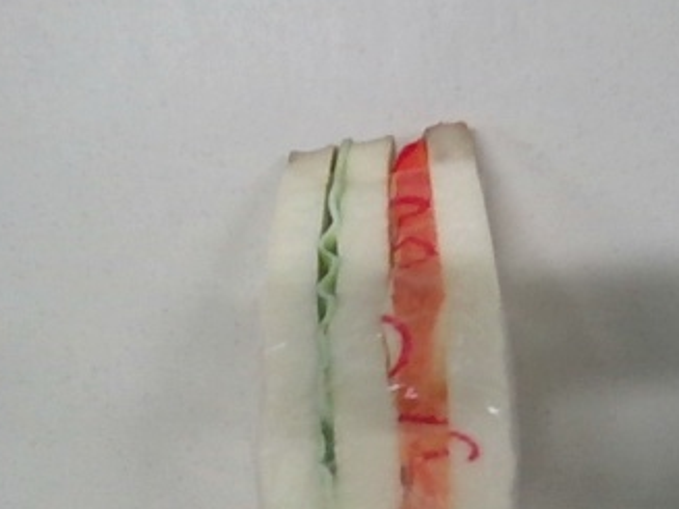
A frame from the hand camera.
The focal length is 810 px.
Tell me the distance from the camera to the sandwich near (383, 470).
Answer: Approximately 14.3cm.
